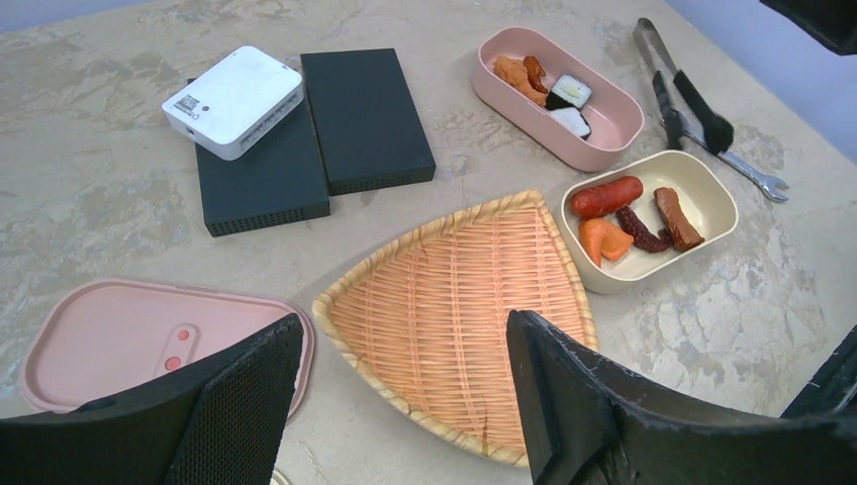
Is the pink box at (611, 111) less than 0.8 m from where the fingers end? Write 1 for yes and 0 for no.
1
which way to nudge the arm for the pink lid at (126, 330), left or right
left
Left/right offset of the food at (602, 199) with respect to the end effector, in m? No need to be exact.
0.17 right
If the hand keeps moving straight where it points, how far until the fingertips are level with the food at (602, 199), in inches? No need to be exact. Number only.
9
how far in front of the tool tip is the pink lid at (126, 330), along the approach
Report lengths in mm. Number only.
83
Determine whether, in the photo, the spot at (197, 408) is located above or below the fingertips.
below
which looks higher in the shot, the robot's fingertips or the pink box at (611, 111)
the pink box at (611, 111)
